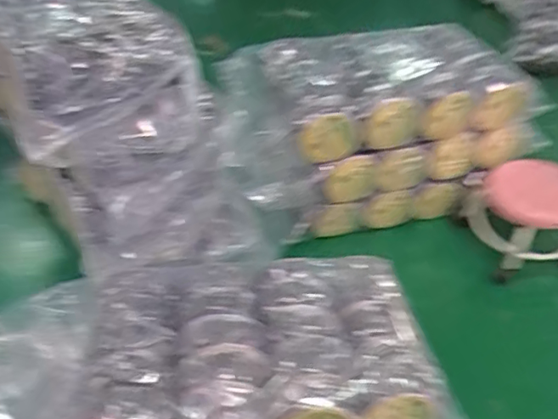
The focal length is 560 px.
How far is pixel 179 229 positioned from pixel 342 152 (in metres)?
0.46

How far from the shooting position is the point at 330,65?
156.3 cm

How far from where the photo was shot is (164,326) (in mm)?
1097

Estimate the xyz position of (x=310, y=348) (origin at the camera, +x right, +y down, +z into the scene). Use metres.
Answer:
(0.060, 0.262, 1.065)

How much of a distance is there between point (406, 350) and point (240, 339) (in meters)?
0.32

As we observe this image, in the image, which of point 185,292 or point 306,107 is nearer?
point 185,292

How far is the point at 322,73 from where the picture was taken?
1.56m

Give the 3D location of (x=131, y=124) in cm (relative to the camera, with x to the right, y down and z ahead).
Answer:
(-32.5, -18.7, 124.2)

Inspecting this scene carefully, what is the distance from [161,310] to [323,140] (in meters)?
0.59

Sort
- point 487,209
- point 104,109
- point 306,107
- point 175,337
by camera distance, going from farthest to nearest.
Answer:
point 487,209
point 306,107
point 104,109
point 175,337

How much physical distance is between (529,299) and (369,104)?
722 mm

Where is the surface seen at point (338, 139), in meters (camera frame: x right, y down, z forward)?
(0.152, -0.178, 1.436)

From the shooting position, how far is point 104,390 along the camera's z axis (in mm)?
975

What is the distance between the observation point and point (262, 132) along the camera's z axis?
1.40 metres

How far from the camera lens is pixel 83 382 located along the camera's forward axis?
102.8 cm

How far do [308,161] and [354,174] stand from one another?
151mm

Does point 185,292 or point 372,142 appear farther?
point 372,142

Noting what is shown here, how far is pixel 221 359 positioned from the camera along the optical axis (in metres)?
1.04

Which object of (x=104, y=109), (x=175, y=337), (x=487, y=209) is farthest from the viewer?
(x=487, y=209)

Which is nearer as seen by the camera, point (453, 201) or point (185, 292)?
point (185, 292)

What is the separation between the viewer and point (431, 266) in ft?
5.46

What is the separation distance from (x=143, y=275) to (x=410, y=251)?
2.773 ft

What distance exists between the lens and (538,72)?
6.763 feet
